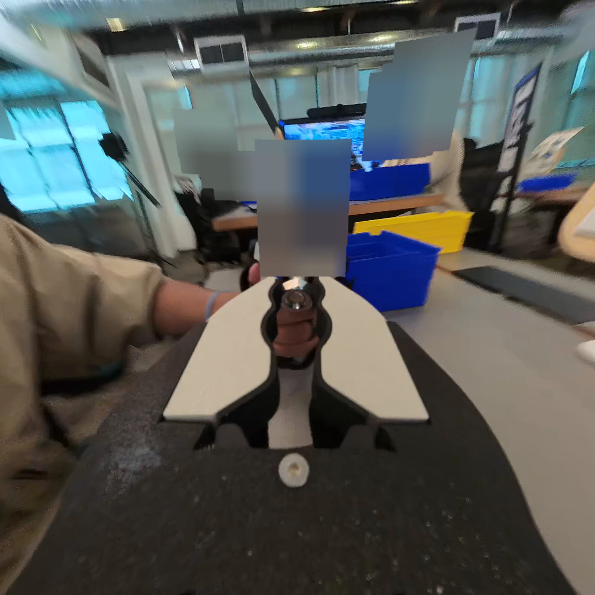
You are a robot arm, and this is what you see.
Euclidean the spot at (156, 10)–the spot at (126, 217) (feet)	8
the spot at (34, 437) depth (from camera) (feet)	1
greater camera distance (the spot at (242, 537), the spot at (41, 120))	spot at (41, 120)
the spot at (126, 217) depth estimate (feet)	13
viewer distance to the spot at (49, 461) (feet)	1
